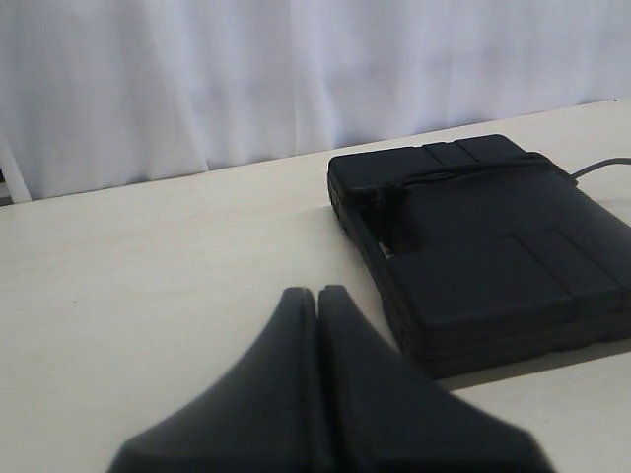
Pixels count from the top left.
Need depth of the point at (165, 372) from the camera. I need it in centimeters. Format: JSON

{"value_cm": 37.0}

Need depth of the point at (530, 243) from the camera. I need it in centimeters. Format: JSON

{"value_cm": 39.4}

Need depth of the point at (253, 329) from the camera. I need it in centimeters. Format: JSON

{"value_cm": 40.4}

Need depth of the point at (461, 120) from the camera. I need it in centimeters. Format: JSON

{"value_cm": 78.7}

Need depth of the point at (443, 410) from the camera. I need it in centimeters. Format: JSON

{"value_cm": 6.3}

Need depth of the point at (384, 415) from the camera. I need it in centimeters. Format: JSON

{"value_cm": 6.1}

